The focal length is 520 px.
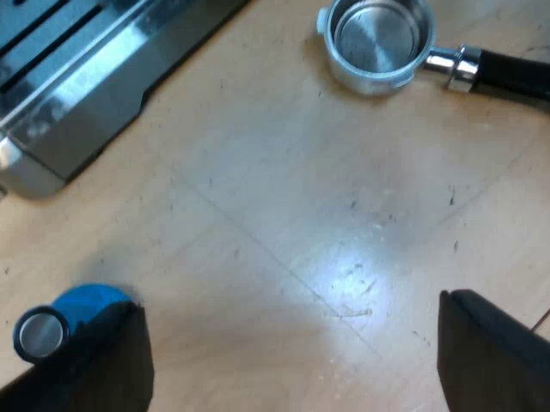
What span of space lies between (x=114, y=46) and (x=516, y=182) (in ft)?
0.756

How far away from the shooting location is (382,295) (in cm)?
28.9

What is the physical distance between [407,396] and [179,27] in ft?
0.754

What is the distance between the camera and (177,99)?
1.013 feet

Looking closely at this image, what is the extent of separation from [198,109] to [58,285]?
12.6 centimetres

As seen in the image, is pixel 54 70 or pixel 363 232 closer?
pixel 54 70

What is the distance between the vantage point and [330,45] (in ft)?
0.958

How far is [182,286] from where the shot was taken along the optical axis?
0.947ft

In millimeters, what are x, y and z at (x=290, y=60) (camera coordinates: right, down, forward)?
(5, -95, 314)

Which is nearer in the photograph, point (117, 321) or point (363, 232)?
point (117, 321)

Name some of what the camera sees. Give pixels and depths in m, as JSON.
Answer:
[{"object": "metal holder", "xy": [375, 40], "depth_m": 0.310}, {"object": "blue tamper", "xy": [64, 320], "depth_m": 0.218}]

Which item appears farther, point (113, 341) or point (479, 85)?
point (479, 85)

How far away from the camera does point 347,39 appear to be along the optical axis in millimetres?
309

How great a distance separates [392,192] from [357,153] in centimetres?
3.0

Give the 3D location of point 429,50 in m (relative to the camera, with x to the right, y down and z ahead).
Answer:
(0.081, -0.093, 0.288)

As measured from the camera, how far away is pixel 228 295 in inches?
11.33

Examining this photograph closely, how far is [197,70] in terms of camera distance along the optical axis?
1.024 feet

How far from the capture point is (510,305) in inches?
11.37
